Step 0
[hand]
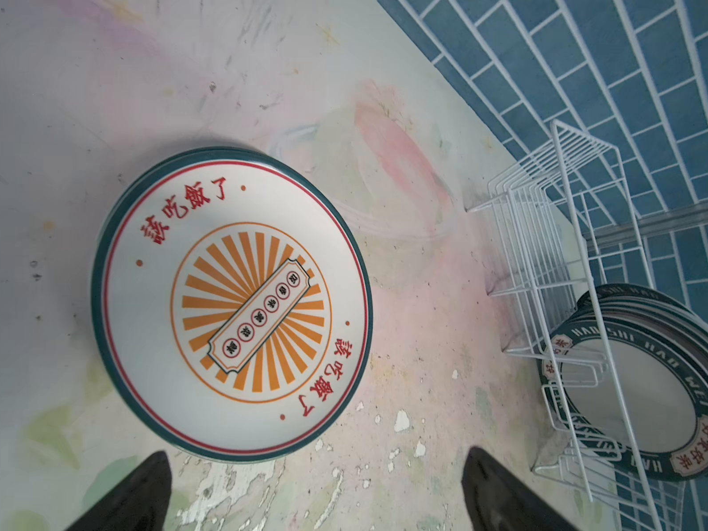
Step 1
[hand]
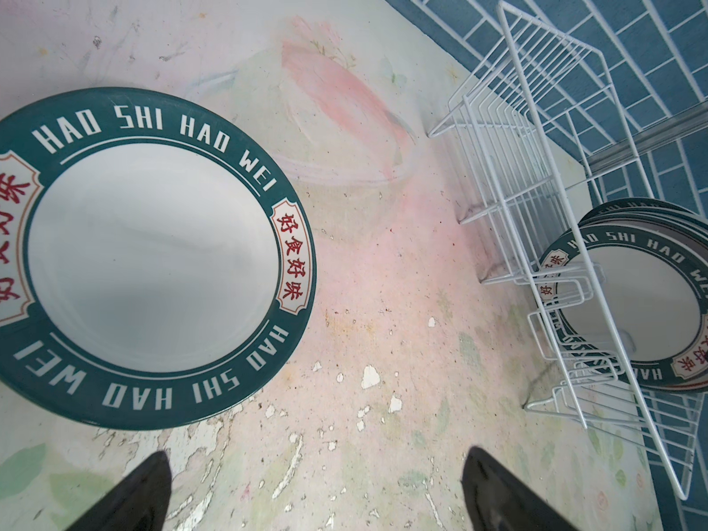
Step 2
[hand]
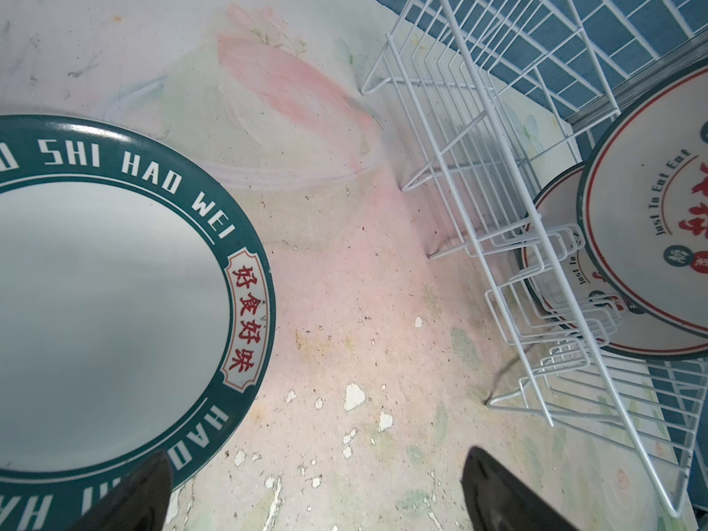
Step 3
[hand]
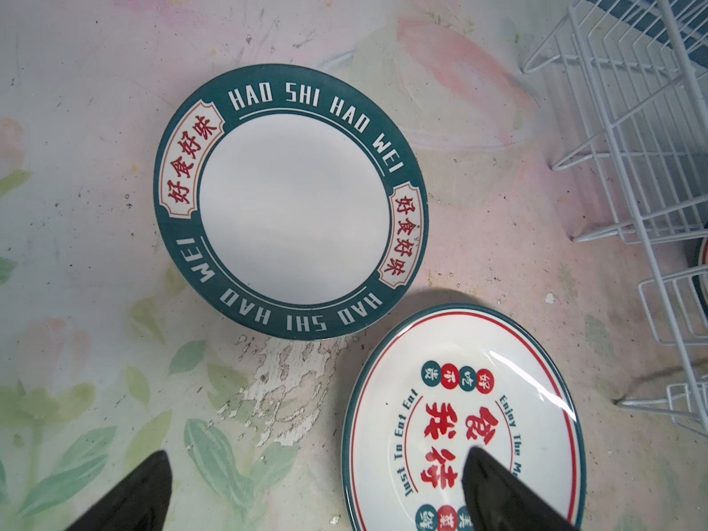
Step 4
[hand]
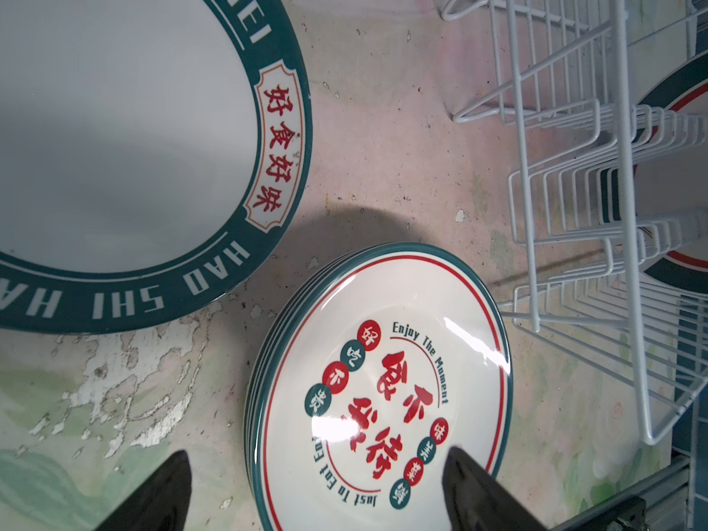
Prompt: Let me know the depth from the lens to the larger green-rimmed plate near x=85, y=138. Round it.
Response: 12 centimetres

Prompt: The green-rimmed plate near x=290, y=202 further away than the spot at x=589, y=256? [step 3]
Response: No

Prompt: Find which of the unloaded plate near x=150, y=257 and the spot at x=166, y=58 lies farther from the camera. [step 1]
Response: The spot at x=166, y=58

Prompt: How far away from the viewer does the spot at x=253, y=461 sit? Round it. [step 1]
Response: 18 centimetres

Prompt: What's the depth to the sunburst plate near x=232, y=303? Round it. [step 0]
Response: 18 centimetres

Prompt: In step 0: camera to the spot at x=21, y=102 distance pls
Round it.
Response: 15 centimetres

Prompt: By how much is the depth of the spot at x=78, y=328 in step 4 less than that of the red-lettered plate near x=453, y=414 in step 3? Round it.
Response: 14 centimetres

